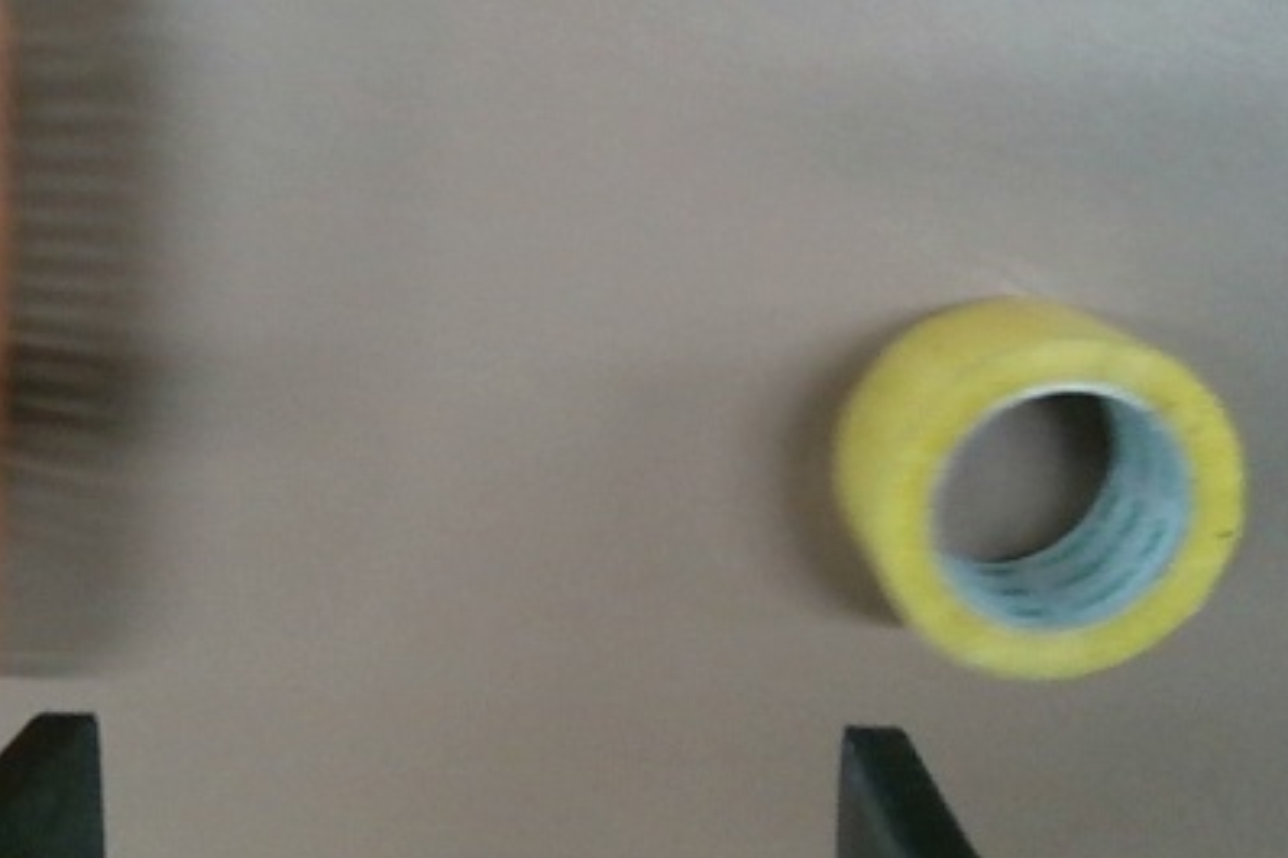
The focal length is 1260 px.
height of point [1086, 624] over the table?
~4.3 cm.
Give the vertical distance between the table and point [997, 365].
~4.7 cm.
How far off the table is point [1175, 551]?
~4.5 cm.
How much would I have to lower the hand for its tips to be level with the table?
~24.2 cm.
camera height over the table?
~38.8 cm.
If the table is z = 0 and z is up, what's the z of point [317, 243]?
~0.0 cm.
